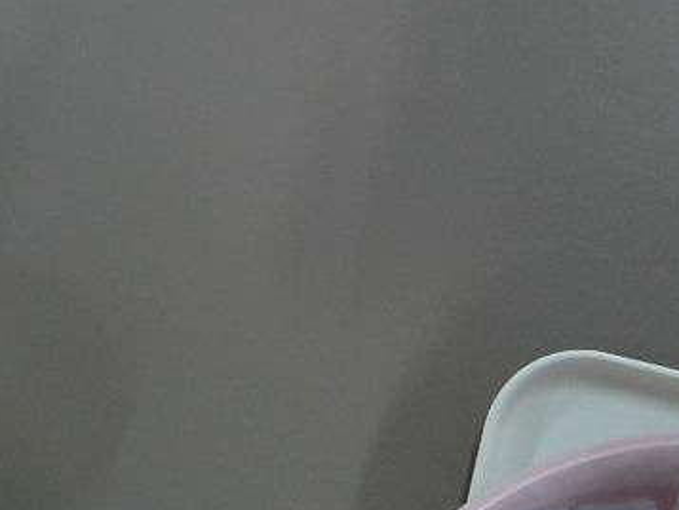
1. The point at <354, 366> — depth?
33.5 cm
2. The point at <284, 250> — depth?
35.2 cm
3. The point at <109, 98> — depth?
38.8 cm
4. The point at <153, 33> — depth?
38.9 cm
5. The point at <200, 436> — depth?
34.7 cm
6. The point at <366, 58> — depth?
35.8 cm
